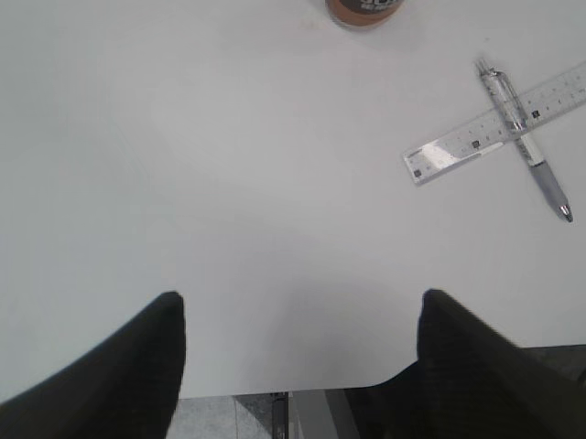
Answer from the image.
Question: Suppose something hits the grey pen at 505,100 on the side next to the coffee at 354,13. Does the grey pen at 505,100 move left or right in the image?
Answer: Right

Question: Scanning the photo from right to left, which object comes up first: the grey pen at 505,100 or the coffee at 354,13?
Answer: The grey pen

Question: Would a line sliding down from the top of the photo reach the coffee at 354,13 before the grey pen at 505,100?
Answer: Yes

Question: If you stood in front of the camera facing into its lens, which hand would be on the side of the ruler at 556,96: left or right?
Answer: Left

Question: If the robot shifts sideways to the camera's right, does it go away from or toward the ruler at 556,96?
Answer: Toward

